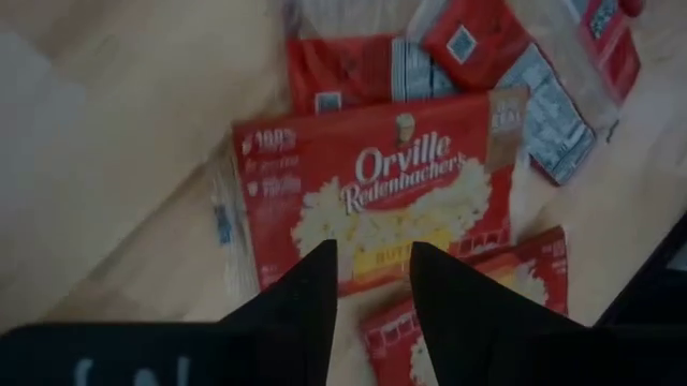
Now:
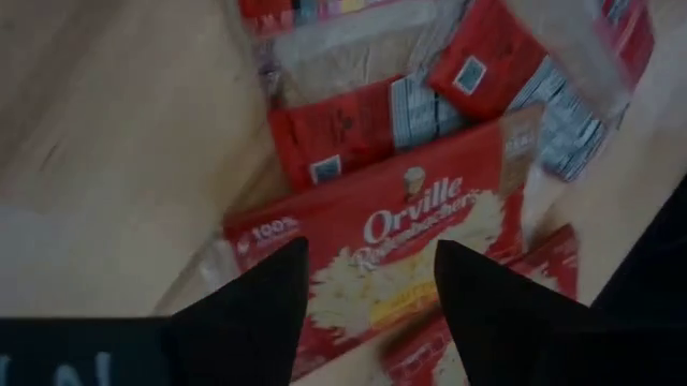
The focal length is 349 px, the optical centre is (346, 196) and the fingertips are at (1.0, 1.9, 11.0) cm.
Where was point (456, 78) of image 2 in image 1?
[449, 43]
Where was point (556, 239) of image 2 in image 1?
[545, 238]
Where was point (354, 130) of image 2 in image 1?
[357, 72]
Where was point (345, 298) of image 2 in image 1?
[331, 233]
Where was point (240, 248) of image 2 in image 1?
[243, 147]
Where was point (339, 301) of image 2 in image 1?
[325, 235]
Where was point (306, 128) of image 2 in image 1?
[315, 59]
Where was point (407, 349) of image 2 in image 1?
[387, 314]
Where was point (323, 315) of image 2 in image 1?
[308, 245]
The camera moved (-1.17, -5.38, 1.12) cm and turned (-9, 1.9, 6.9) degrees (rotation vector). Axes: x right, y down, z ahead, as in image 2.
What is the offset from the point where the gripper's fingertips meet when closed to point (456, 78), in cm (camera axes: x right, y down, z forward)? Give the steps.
Match in image 1: (449, 43)
Lens distortion: small
Corrected for the turn = (449, 43) rotated by (9, -1.9, -6.9) degrees = (421, -38)
Disparity in y = -38 - 78 = -116 px
Pixels from centre = -38 - 196 = -234 px
Depth = (focal length * move down - pixels from centre * move ahead) / disparity = (349 * (-5.38) - (-234) * 1.12) / (-116) = (-1877.62 - (-262.08)) / (-116) = -1615.54 / (-116) = 13.9 cm
Right of the camera = (x - centre x) * depth / focal length = (456 - 346) * 13.9 / 349 = 4.4 cm
Down from the camera = (y - centre y) * depth / focal length = (78 - 196) * 13.9 / 349 = -4.7 cm
From the fingertips = (right, down, depth) - fingertips = (4.4, -4.7, 13.9) - (1.0, 1.9, 11.0) = (3.4, -6.6, 2.9) cm
Is that point where the fingertips would close? no
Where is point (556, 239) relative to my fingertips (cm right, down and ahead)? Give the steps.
Match in image 1: (545, 238)
Lens distortion: small
Corrected for the turn = (545, 238) rotated by (9, -1.9, -6.9) degrees = (530, 160)
Disparity in y = 160 - 239 = -79 px
Pixels from centre = 160 - 196 = -36 px
Depth = (focal length * move down - pixels from centre * move ahead) / disparity = (349 * (-5.38) - (-36) * 1.12) / (-79) = (-1877.62 - (-40.32)) / (-79) = -1837.3 / (-79) = 23.3 cm
Right of the camera: about 14.2 cm
Down from the camera: about 2.9 cm
From the fingertips = (right, down, depth) - fingertips = (14.2, 2.9, 23.3) - (1.0, 1.9, 11.0) = (13.2, 1.0, 12.3) cm
Is that point where the fingertips would close? no
